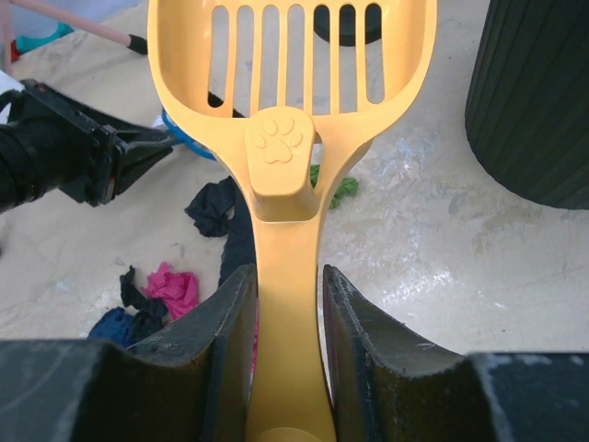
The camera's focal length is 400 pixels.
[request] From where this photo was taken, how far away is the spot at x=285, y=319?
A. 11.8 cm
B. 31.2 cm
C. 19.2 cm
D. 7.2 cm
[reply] A
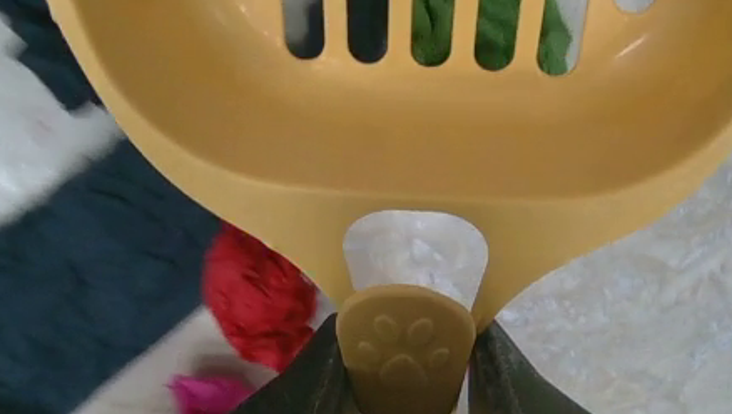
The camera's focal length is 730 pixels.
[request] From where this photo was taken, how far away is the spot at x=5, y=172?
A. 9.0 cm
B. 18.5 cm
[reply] B
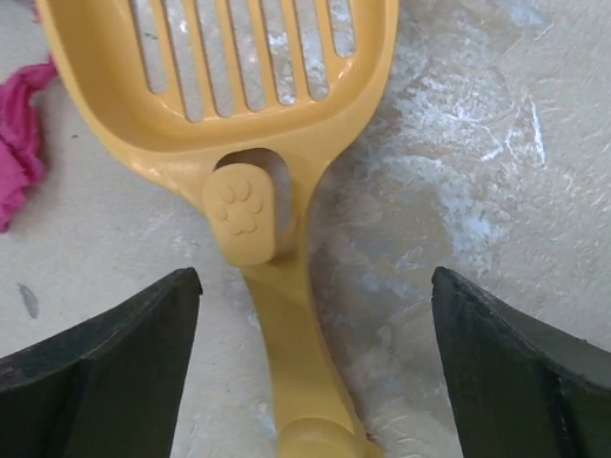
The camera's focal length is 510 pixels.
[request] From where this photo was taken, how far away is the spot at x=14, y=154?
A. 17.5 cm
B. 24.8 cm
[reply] A
